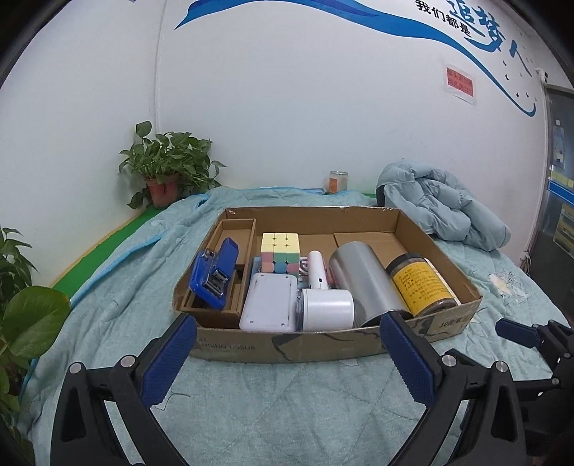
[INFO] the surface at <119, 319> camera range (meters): 0.290
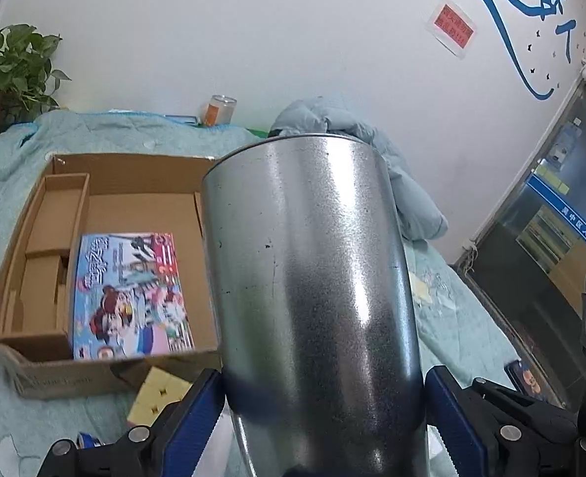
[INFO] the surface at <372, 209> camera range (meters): 0.110
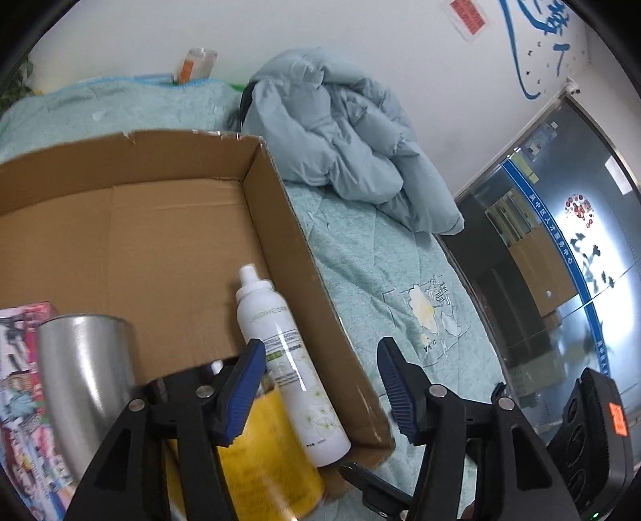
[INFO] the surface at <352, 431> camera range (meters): 0.181
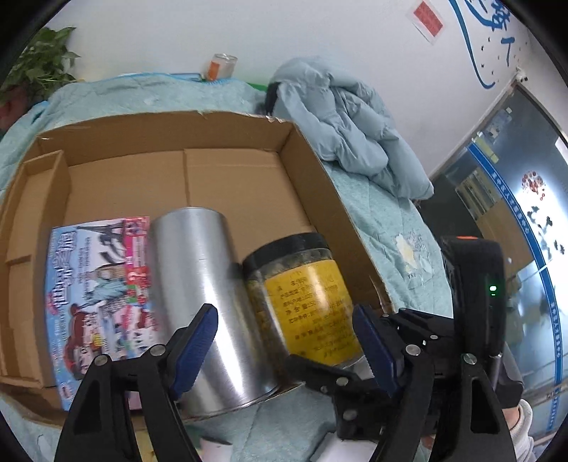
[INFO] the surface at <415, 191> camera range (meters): 0.472
